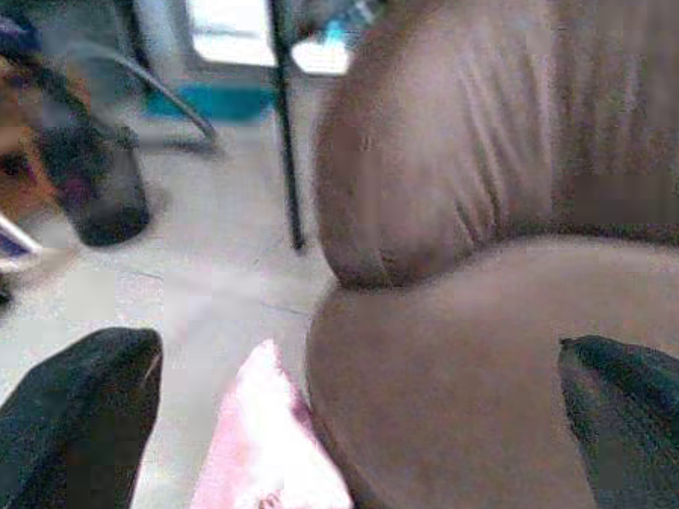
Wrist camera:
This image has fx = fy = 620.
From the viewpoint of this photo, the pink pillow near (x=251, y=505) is 0.635 metres away.
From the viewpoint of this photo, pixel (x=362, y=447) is 0.608 metres away.
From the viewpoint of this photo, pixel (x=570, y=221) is 0.844 metres away.
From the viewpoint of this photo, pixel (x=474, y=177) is 0.773 metres away.
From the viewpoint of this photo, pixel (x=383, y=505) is 0.578 metres away.
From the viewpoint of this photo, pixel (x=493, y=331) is 0.675 metres away.
